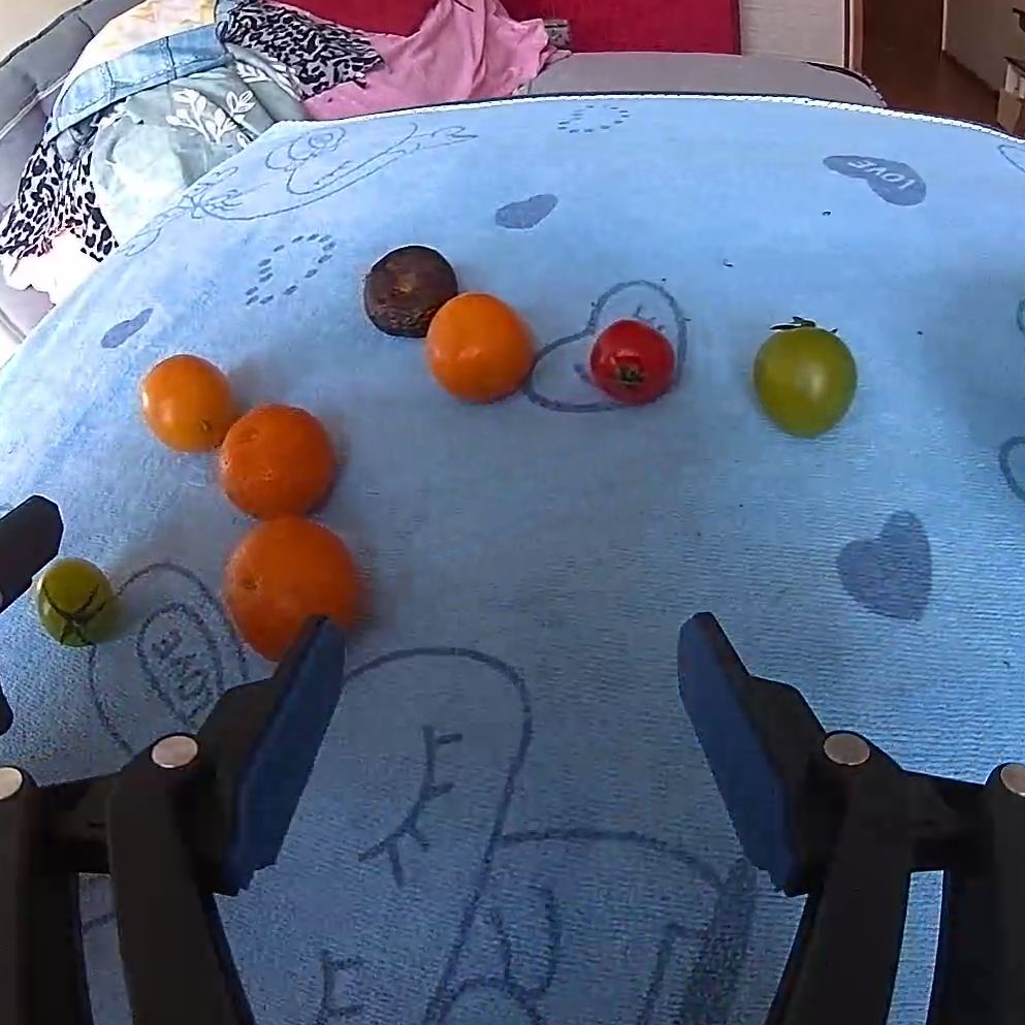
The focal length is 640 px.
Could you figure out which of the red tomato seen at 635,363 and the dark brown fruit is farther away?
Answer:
dark brown fruit
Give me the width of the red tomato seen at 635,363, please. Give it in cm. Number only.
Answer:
3
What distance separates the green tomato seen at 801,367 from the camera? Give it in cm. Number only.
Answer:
18
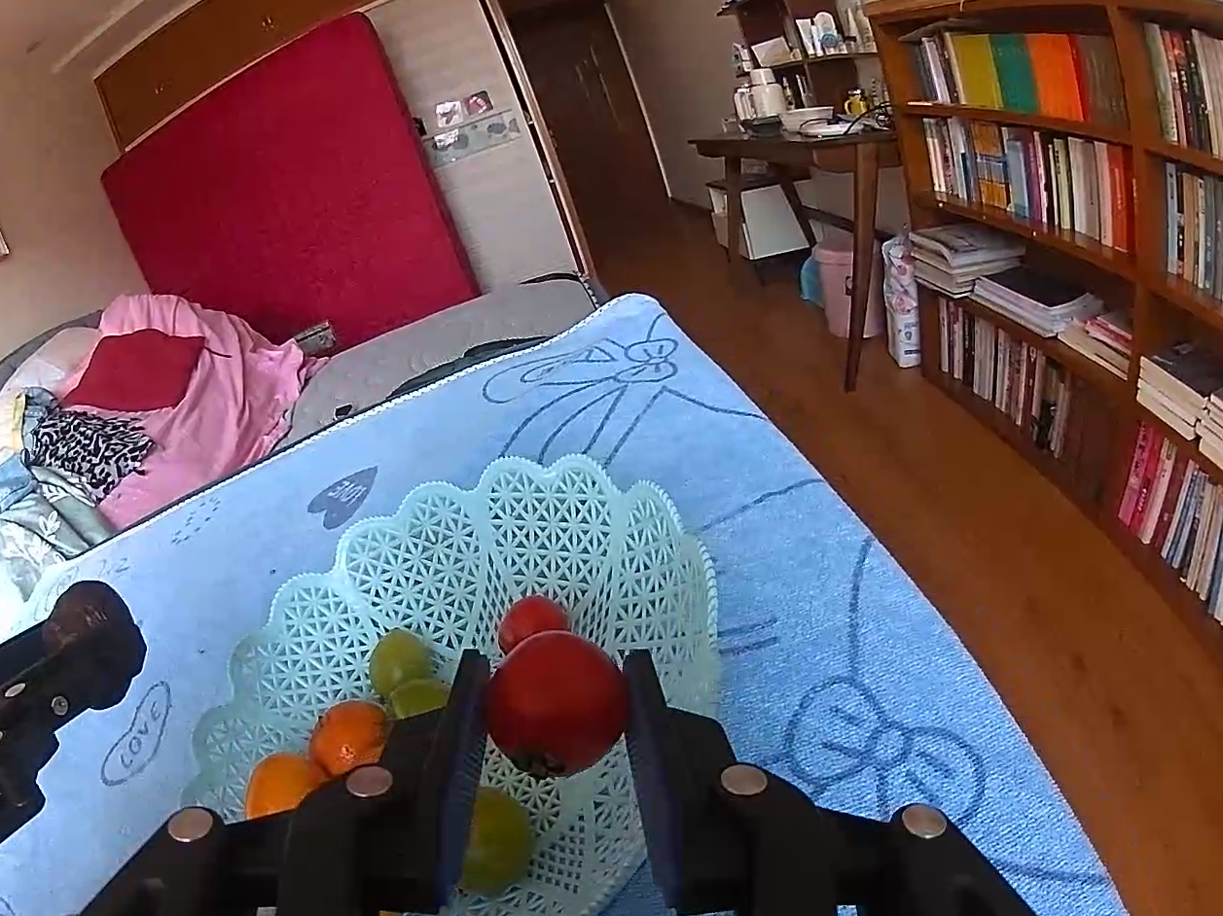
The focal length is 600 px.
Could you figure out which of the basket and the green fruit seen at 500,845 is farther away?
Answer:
basket
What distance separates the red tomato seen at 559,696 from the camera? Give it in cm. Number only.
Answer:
11
